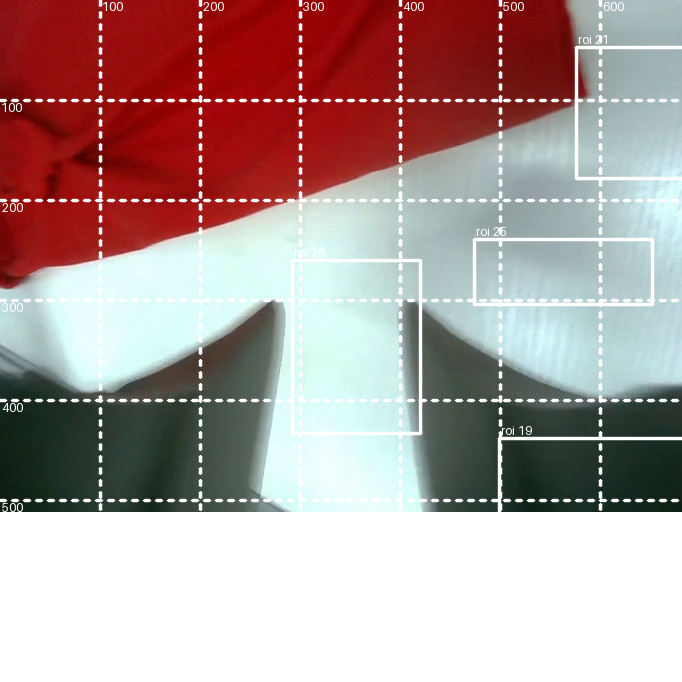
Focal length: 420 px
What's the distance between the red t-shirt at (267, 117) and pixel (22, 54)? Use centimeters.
distance from the red t-shirt at (267, 117) to pixel (22, 54) is roughly 30.4 cm
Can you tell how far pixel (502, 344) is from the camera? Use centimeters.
From the lens, pixel (502, 344) is about 21.8 cm away.
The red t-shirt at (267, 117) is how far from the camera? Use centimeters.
The red t-shirt at (267, 117) has a depth from the camera of 26.0 cm.
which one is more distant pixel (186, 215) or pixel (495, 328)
Of pixel (186, 215) and pixel (495, 328), the one farther from the camera is pixel (186, 215).
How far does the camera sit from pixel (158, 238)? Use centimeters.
Measured from the camera, pixel (158, 238) is 34.2 cm away.
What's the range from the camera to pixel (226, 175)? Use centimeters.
From where the picture was taken, pixel (226, 175) is about 28.7 cm away.
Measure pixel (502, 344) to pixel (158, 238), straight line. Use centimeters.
The Euclidean distance from pixel (502, 344) to pixel (158, 238) measures 27.4 cm.
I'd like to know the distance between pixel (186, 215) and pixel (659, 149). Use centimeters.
The Euclidean distance from pixel (186, 215) to pixel (659, 149) measures 28.4 cm.
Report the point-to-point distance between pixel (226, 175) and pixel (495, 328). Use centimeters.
Pixel (226, 175) and pixel (495, 328) sit about 19.9 cm from each other.
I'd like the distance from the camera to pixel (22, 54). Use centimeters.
The depth at pixel (22, 54) is 38.8 cm.
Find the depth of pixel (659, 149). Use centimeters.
From the lens, pixel (659, 149) is about 16.8 cm away.
